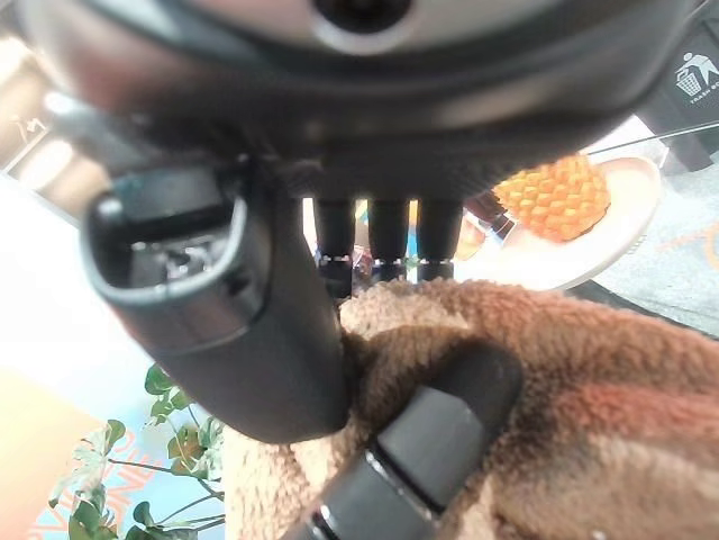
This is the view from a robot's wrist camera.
<question>How far is pixel (629, 321) from me, looking through this camera? No need to be exact. Tell me briefly.</question>
<answer>From the lens, pixel (629, 321) is about 90 mm away.</answer>
<question>Estimate depth: pixel (200, 276). No need to be exact. Tell me briefly.</question>
<answer>The depth at pixel (200, 276) is 54 mm.</answer>
<question>Does pixel (274, 473) lie beyond 200 mm of the camera? Yes or no?</question>
<answer>no</answer>
